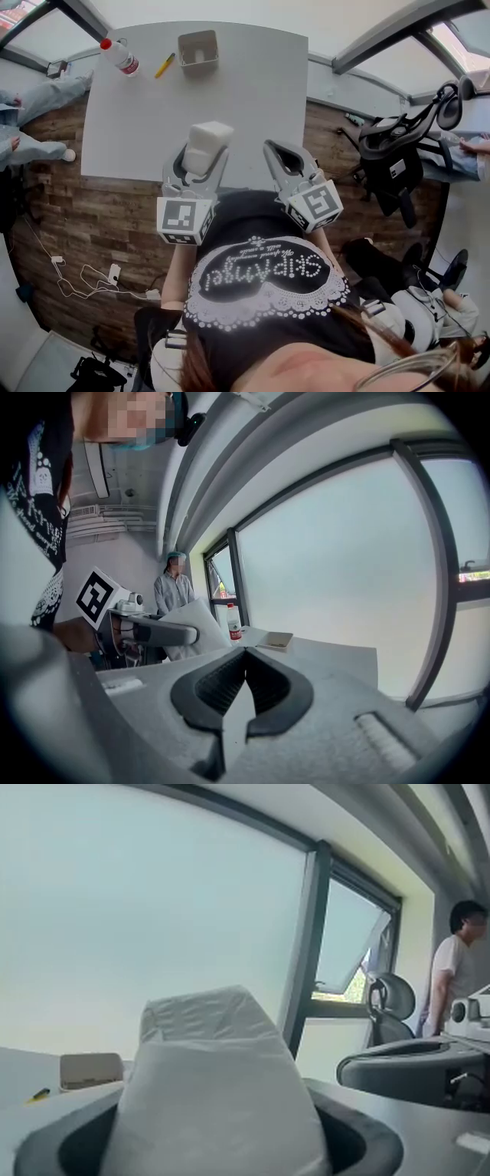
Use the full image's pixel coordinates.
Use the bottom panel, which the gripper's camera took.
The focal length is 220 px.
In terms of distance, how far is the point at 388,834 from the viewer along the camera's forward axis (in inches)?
36.84

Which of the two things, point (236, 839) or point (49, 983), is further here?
point (236, 839)

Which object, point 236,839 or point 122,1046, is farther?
point 236,839

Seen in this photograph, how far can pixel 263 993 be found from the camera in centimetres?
112.7

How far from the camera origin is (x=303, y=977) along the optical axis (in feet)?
3.59

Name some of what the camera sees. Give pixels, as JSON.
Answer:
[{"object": "packet", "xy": [212, 1101]}]

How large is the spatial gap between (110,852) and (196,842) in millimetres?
369

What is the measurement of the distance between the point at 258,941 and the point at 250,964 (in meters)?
0.12

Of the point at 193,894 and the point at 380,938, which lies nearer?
the point at 193,894

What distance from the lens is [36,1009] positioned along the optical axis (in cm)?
63.2

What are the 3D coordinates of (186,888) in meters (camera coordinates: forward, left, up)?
(0.864, 0.242, 0.389)

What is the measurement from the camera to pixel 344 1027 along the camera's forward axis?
1.48 metres

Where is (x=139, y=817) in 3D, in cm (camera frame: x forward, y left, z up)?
(71.8, 41.9, 68.3)

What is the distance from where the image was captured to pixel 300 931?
1141mm

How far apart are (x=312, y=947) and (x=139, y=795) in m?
1.07

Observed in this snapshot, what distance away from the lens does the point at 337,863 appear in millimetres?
1131

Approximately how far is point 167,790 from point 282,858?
65.4 cm

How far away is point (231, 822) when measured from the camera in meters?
0.92
